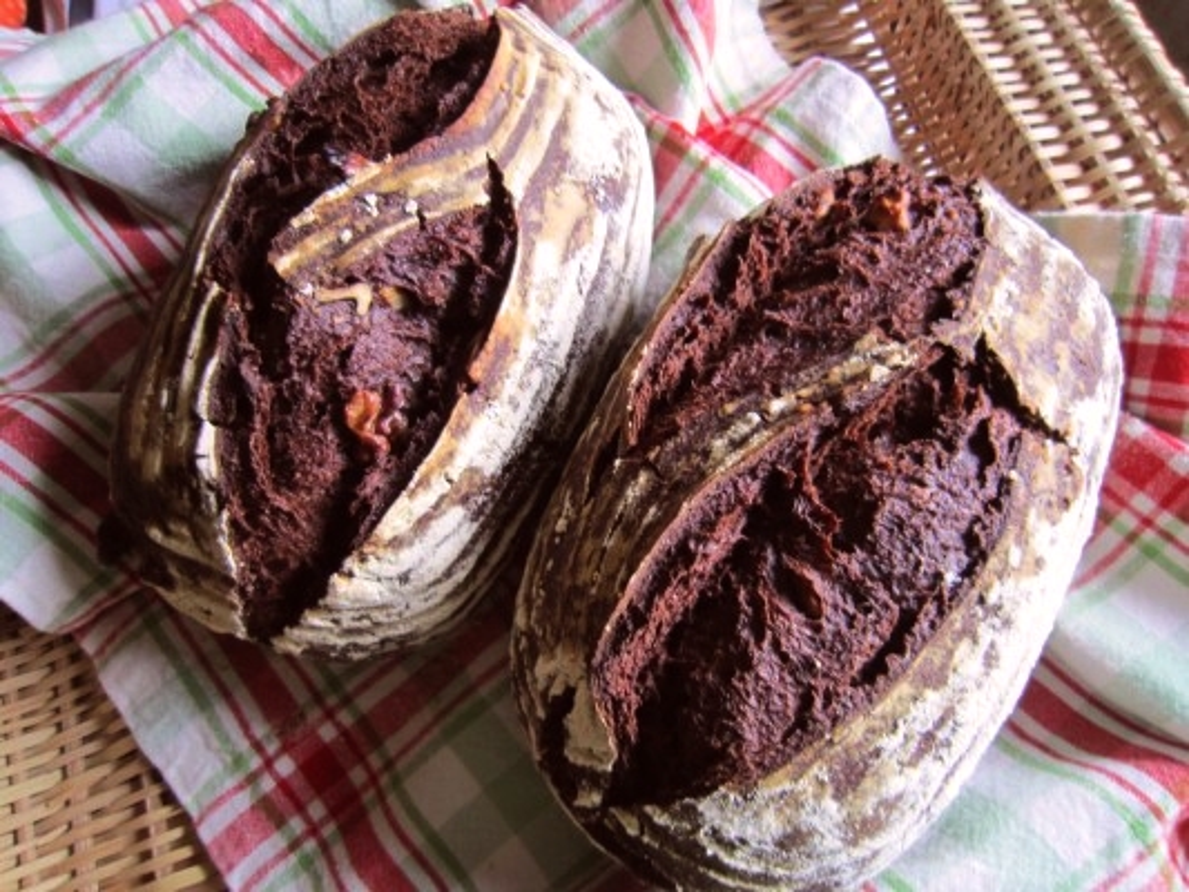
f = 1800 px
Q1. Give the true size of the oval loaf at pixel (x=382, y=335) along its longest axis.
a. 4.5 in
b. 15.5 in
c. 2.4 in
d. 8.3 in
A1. d

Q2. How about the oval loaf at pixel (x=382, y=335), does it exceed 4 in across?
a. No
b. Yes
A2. b

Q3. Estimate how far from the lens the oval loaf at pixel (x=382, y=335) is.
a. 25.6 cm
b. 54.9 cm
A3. b

